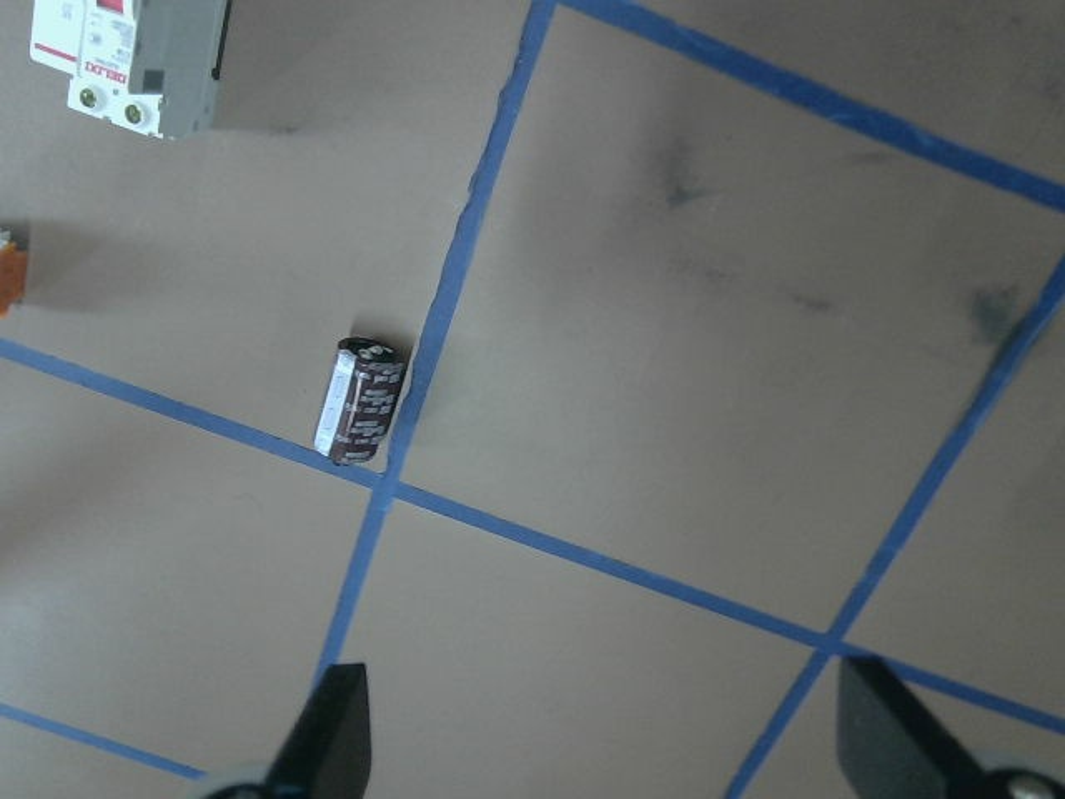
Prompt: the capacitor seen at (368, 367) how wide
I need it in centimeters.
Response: Roughly 3.0 cm.

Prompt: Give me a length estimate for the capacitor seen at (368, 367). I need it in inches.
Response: Probably 2.3 in.

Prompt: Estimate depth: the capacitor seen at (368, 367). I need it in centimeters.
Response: 33.3 cm, roughly.

